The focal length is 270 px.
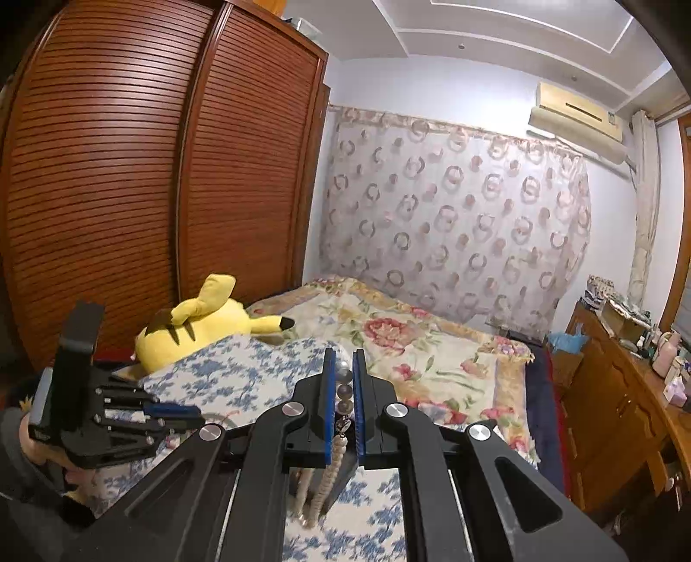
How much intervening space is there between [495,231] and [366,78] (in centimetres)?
177.8

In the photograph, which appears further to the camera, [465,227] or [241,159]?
[465,227]

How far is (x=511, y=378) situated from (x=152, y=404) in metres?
1.264

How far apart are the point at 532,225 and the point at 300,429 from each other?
2.180 metres

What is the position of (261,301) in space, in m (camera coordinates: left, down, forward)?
(0.394, 0.048, 1.220)

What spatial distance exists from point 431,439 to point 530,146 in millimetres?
2288

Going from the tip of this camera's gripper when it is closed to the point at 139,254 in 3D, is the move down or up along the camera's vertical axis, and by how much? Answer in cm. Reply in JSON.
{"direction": "up", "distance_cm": 16.6}

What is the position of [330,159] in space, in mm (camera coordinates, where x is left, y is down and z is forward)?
(125, -1212, 2226)

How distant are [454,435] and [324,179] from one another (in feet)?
8.184

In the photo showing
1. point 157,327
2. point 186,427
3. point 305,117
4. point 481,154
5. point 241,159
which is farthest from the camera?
point 481,154

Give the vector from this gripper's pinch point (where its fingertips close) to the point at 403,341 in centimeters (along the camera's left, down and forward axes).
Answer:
(-27.6, 19.4, 108.0)

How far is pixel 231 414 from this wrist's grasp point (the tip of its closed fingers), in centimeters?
34.2

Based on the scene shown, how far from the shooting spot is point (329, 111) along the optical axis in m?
2.090

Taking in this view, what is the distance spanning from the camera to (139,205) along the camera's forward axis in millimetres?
663

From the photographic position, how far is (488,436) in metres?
0.062

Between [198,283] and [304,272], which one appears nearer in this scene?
[198,283]

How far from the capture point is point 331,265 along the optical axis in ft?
8.236

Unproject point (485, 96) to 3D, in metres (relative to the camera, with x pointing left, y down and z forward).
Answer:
(-1.146, -1.581, 1.493)

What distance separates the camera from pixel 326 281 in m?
1.592

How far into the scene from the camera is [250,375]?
18.31 inches

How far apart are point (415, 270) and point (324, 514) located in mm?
2075

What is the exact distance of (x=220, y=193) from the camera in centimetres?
93.5

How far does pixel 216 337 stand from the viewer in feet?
2.399

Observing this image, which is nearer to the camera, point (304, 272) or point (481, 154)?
point (481, 154)

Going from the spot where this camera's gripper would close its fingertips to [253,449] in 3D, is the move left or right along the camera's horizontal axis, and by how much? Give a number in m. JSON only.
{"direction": "left", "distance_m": 0.026}

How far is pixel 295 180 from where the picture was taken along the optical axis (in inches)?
52.23

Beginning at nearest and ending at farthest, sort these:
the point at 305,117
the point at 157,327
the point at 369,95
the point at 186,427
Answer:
1. the point at 186,427
2. the point at 157,327
3. the point at 305,117
4. the point at 369,95
